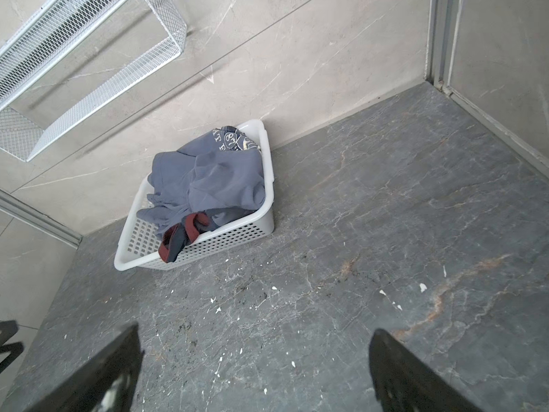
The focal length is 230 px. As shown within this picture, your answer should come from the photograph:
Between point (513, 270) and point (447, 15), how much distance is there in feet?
1.328

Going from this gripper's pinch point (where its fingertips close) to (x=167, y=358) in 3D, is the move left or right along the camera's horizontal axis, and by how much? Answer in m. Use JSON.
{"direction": "left", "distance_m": 0.180}

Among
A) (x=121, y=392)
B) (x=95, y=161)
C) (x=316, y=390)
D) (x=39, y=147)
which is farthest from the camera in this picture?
(x=95, y=161)

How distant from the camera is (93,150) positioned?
57.9cm

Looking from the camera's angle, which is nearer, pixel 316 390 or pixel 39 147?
pixel 316 390

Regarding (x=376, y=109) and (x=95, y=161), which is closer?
(x=376, y=109)

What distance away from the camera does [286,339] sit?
0.340 meters

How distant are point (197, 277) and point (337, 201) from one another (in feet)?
1.029

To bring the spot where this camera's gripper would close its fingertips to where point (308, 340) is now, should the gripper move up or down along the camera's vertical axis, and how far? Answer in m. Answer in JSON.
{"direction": "down", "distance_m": 0.127}

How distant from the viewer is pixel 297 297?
36.8cm

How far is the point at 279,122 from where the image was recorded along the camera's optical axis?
575mm

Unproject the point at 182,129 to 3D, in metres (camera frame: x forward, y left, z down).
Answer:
(0.567, 0.234, -0.180)

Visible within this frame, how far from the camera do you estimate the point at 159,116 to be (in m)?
0.536

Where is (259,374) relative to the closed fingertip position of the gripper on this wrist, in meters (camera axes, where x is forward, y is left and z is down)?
(0.234, 0.015, 0.174)

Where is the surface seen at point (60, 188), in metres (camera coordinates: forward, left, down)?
(0.652, 0.648, -0.051)

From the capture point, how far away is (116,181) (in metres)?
0.652

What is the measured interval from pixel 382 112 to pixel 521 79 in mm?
198

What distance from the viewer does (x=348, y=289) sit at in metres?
0.347

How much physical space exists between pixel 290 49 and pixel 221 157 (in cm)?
24.7

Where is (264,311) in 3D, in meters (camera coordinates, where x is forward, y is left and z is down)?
(0.376, 0.019, 0.160)

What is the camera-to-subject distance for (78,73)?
0.456 metres

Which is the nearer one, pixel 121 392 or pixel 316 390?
pixel 121 392

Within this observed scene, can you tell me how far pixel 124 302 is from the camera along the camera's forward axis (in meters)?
0.513

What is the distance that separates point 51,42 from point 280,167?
480 millimetres

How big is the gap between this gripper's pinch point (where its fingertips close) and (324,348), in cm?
26.8

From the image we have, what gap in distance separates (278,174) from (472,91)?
1.282 feet

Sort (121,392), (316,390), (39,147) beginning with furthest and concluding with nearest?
(39,147) > (316,390) > (121,392)
